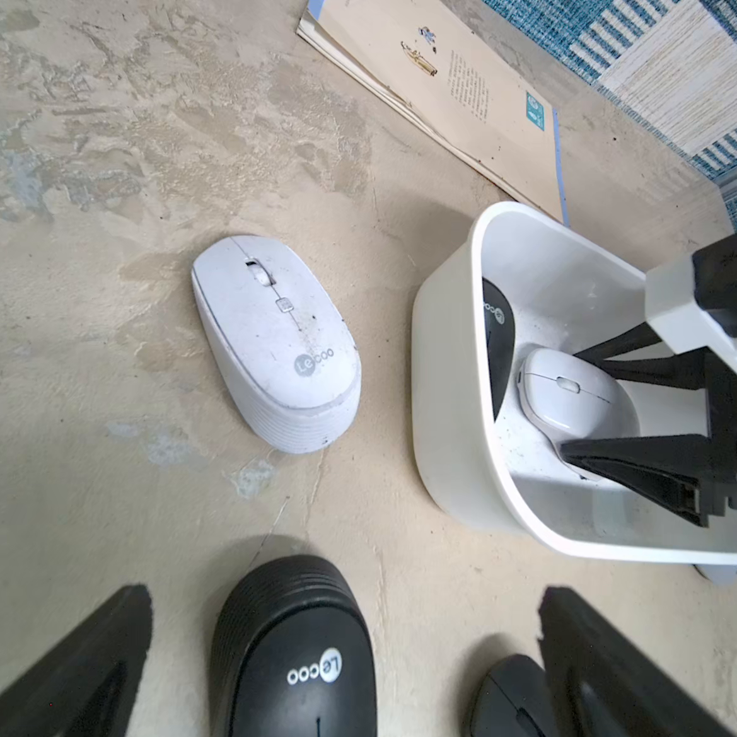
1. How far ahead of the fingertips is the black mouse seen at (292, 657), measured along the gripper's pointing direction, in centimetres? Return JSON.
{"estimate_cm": 2.2}
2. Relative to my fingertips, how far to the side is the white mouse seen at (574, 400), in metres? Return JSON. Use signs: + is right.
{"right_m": 0.142}
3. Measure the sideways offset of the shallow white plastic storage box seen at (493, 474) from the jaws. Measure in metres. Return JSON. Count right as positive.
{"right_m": 0.054}
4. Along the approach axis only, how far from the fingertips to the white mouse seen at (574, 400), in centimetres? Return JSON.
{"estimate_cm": 17.0}
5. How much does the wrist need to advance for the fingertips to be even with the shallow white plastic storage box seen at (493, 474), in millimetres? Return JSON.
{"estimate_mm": 66}
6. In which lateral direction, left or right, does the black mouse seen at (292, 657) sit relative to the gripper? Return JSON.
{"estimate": "left"}
